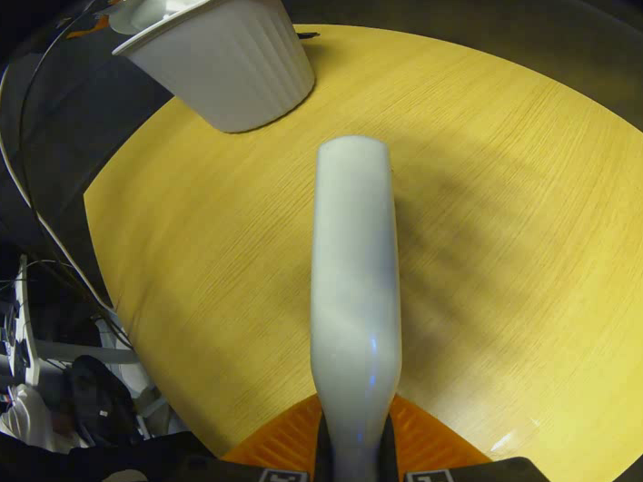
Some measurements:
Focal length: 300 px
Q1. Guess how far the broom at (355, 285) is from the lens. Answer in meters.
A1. 0.104 meters

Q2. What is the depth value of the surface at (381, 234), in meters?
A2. 0.114 meters

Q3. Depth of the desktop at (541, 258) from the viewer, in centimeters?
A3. 21.1 centimeters

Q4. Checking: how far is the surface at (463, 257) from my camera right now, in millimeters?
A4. 237 millimeters

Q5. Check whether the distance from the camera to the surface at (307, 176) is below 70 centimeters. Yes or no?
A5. Yes

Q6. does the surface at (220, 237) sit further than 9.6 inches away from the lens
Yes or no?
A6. Yes

